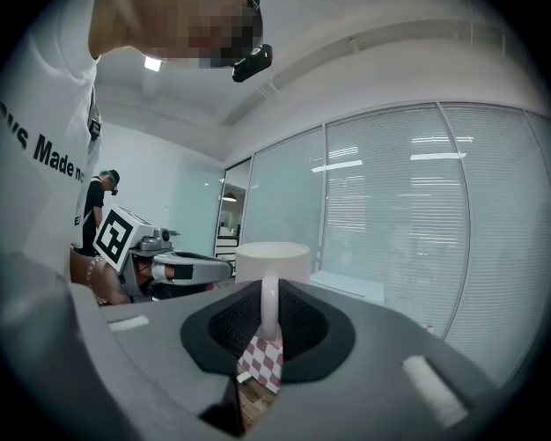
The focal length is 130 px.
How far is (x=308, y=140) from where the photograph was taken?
137.2cm

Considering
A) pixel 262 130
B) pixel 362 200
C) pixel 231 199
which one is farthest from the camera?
pixel 231 199

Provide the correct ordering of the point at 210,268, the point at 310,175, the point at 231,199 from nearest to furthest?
the point at 210,268 → the point at 310,175 → the point at 231,199

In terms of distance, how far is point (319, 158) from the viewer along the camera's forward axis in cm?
126.0

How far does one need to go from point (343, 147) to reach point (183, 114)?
3349mm

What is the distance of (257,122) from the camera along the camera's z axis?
2182 mm

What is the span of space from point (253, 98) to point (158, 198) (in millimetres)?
2701

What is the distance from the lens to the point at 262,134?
201.7 centimetres

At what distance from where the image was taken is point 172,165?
2.120 m

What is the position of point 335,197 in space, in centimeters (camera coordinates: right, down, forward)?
(53.1, -20.0, 110.1)

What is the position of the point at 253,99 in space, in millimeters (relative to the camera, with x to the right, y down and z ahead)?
(-439, -2457, 2122)

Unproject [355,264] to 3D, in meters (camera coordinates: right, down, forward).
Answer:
(0.622, 0.347, 0.924)

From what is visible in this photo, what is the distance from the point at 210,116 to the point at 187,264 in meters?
3.699

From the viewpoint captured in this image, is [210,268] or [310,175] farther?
[310,175]

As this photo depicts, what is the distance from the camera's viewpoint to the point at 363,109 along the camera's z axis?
960 mm

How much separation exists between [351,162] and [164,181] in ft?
9.810

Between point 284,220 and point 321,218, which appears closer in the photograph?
point 321,218

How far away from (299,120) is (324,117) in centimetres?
37.4

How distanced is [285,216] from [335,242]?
0.623 meters

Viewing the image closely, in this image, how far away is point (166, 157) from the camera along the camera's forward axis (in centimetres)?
201.9

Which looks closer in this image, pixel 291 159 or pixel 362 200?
pixel 362 200

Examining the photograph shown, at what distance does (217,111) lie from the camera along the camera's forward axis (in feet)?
7.650

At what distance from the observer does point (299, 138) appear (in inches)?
57.80
